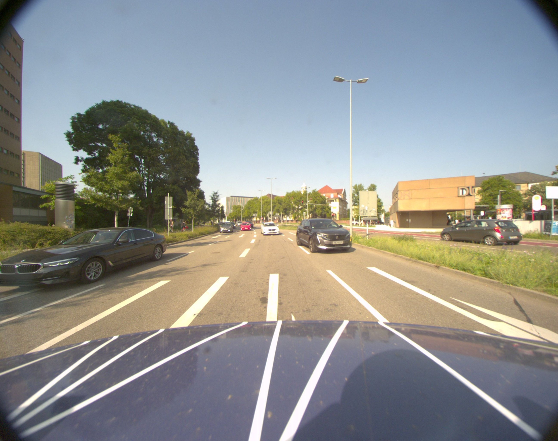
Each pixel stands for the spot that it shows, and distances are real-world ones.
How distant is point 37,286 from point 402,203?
120 ft

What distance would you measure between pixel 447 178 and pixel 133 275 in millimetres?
37500

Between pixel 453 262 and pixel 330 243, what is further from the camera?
pixel 330 243

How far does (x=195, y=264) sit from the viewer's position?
8.07 metres

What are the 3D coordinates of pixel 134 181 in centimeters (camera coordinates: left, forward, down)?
(779, 1045, -221)

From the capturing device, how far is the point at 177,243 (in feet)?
51.3

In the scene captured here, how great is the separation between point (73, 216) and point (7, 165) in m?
41.6

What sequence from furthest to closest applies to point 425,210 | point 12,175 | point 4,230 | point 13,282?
point 12,175, point 425,210, point 4,230, point 13,282

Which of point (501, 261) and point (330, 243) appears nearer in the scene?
point (501, 261)

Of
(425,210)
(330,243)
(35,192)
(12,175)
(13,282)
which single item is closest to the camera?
(13,282)

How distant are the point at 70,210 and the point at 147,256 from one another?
11.7 m

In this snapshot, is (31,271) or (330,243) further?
(330,243)

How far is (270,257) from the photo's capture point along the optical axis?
904 centimetres

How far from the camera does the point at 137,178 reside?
36.6 feet

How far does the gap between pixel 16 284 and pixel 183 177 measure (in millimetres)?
34072

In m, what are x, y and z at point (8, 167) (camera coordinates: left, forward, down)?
(49.12, 35.40, -10.02)

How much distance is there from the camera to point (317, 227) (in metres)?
11.5

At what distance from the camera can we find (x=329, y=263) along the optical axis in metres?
7.47

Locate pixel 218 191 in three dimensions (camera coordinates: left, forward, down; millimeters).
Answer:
(10573, 33532, -5338)

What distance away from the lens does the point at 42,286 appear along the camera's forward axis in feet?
15.2

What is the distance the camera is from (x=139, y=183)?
11903 mm

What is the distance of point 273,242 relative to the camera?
15.2 meters

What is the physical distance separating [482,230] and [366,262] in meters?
9.16
